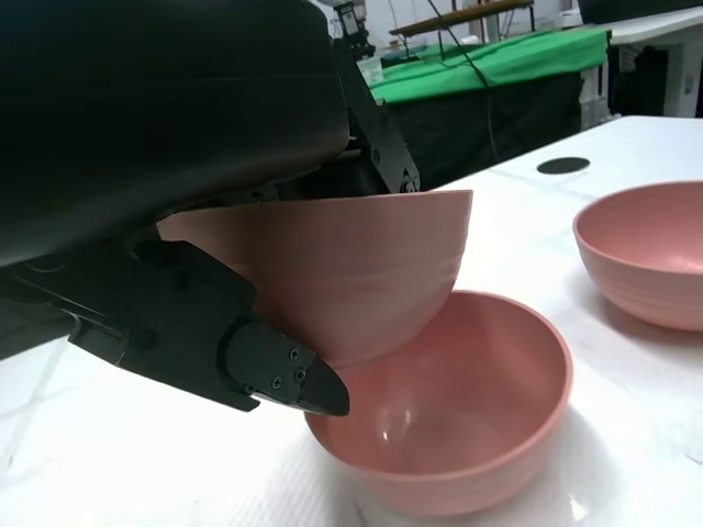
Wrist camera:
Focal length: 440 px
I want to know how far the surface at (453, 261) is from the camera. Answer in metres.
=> Approx. 0.138 metres.
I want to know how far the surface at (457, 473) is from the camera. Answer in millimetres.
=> Approx. 144 millimetres.
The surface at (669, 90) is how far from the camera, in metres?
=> Approx. 1.162 metres.
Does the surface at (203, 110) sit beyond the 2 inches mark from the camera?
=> Yes.
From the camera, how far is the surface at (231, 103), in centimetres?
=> Approx. 6.7 centimetres.
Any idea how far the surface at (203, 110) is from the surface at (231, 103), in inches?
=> Approx. 0.2 inches.
